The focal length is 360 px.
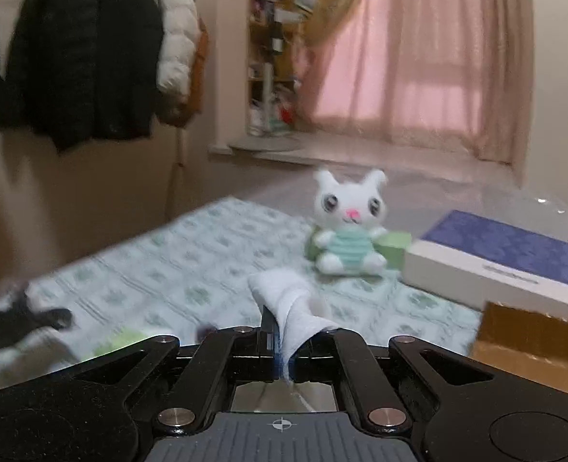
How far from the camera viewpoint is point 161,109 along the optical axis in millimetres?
1099

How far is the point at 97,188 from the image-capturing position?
1421mm

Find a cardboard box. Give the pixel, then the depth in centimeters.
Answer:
[547,356], 35.9 centimeters

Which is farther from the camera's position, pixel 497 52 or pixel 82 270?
pixel 497 52

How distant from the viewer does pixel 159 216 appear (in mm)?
1770

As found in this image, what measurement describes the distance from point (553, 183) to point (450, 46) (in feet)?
3.560

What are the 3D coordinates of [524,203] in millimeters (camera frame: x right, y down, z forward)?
(757, -85, 950)

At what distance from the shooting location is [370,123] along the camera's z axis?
2.089 meters

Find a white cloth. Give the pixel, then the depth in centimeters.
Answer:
(292,303), 12.5 centimeters

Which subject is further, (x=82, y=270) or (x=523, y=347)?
(x=82, y=270)

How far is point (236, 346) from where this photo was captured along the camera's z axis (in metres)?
0.099

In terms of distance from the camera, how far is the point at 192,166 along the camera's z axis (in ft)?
5.846

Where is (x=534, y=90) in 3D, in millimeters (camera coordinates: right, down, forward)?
(891, -493, 979)

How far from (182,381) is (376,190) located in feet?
1.818

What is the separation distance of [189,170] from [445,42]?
62.66 inches

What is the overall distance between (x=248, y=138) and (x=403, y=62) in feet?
3.313

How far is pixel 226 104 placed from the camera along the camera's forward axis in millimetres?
1796

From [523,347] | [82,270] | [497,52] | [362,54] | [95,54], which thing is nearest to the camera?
[523,347]

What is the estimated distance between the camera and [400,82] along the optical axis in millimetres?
1900
